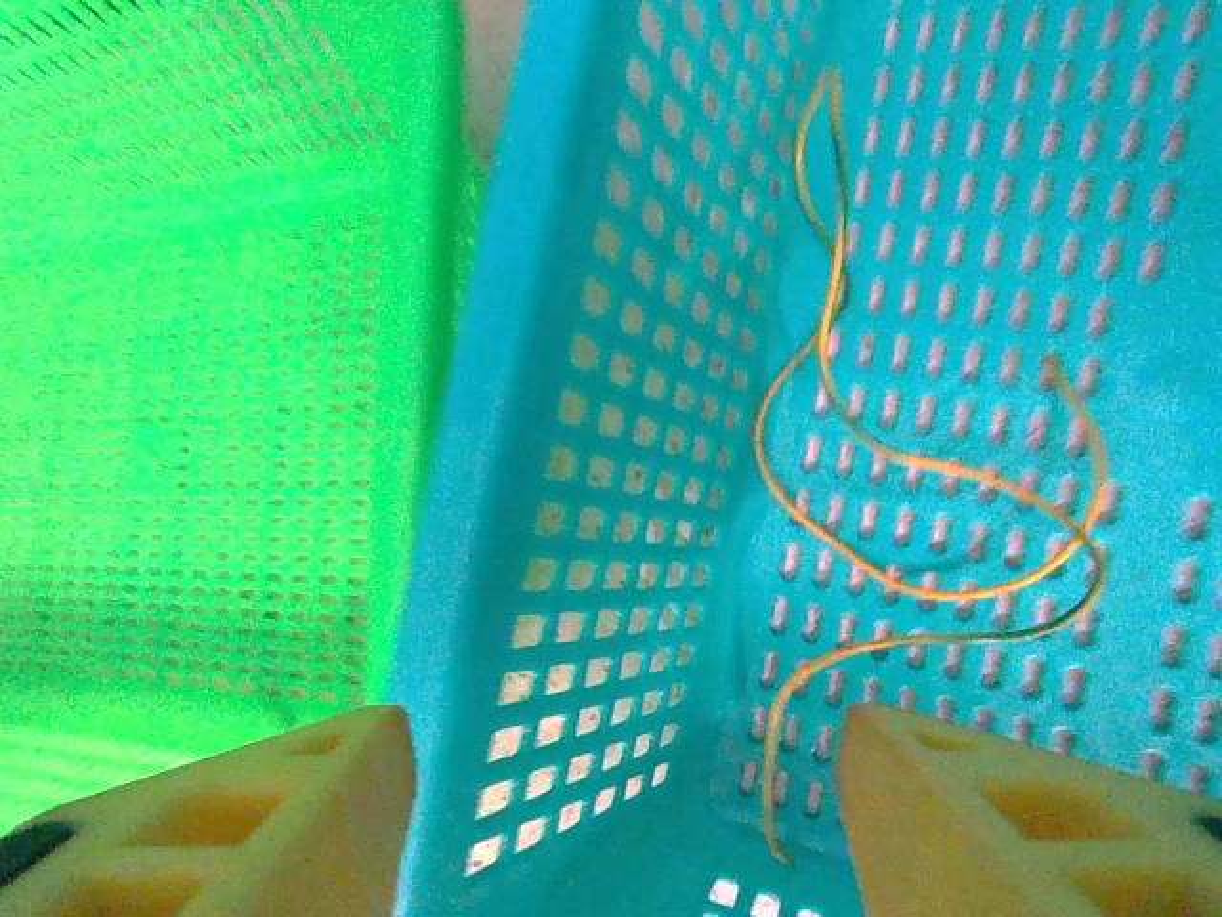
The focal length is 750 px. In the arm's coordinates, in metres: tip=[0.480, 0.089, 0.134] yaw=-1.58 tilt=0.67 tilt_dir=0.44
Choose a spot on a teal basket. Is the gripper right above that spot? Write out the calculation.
Teal basket: pixel (621, 600)
Where the gripper would land: (765, 645)
Gap right in the picture ≈ -0.022 m
Gap up in the picture ≈ 0.015 m
Picture right, in the arm's axes = (cos(yaw), sin(yaw)) = (cos(-1.58), sin(-1.58)) = (-0.009, -1.000)
Picture up, in the arm's axes = (-sin(yaw), cos(yaw)) = (1.000, -0.009)
Move = gap right · picture right + gap up · picture up = -0.022 · (-0.009, -1.000) + 0.015 · (1.000, -0.009) = (0.015, 0.022) m
New position = tip + move = (0.480, 0.089) + (0.015, 0.022) = (0.495, 0.111) m
Distance to move = √(0.015² + 0.022²) = 0.027 m
Lined up (within 0.02 m)? 0.027 ≥ 0.02, so no
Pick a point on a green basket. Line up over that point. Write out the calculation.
Green basket: pixel (235, 195)
Where the gripper would land: (765, 645)
Gap right in the picture ≈ -0.187 m
Gap up in the picture ≈ 0.161 m
Picture right, in the arm's axes = (cos(yaw), sin(yaw)) = (cos(-1.58), sin(-1.58)) = (-0.009, -1.000)
Picture up, in the arm's axes = (-sin(yaw), cos(yaw)) = (1.000, -0.009)
Move = gap right · picture right + gap up · picture up = -0.187 · (-0.009, -1.000) + 0.161 · (1.000, -0.009) = (0.163, 0.186) m
New position = tip + move = (0.480, 0.089) + (0.163, 0.186) = (0.643, 0.275) m
Distance to move = √(0.163² + 0.186²) = 0.247 m
Lined up before moving (within 0.02 m)? 0.247 ≥ 0.02, so no
